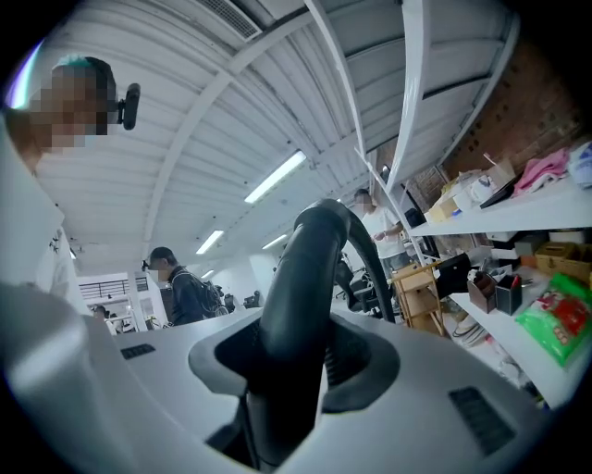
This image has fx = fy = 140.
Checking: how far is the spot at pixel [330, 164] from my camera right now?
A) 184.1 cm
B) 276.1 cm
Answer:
B
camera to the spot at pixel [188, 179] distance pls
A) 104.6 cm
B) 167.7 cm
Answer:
B
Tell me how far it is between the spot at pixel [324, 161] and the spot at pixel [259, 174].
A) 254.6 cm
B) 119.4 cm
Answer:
B
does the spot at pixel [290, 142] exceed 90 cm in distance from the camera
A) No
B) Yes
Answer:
B
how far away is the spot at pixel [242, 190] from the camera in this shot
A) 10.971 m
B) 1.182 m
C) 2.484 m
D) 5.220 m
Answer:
C
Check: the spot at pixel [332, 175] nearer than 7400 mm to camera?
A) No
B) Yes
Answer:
B
